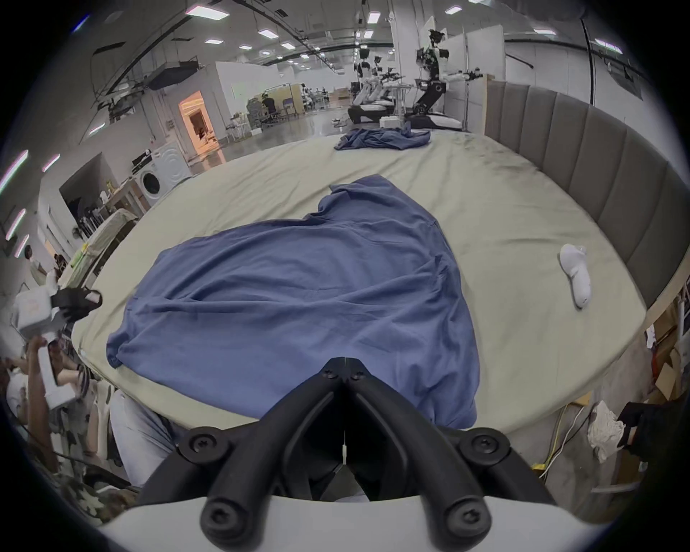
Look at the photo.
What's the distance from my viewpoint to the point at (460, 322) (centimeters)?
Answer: 19 centimeters
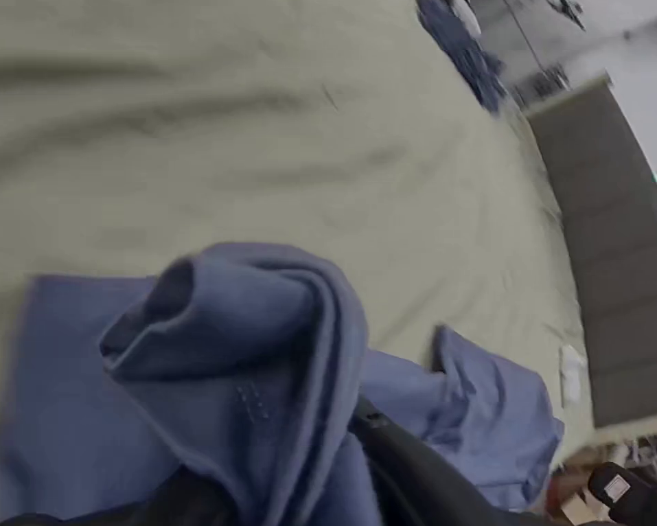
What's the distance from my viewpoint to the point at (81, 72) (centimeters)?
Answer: 16 centimeters
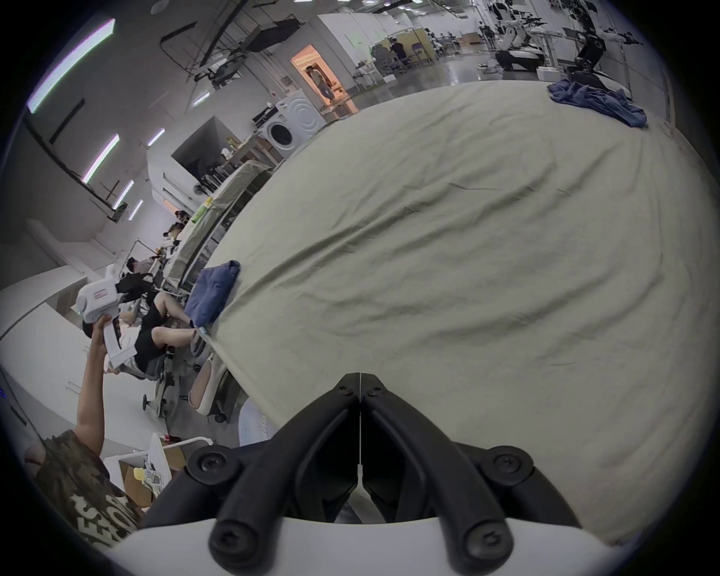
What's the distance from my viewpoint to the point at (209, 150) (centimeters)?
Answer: 445 centimeters
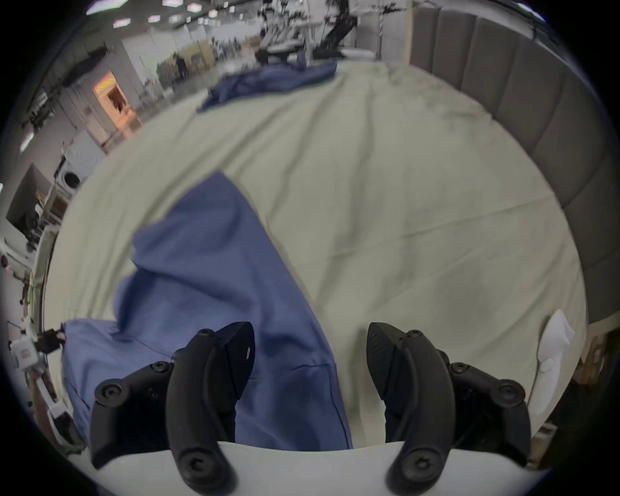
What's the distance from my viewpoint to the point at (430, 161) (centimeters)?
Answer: 17 centimeters
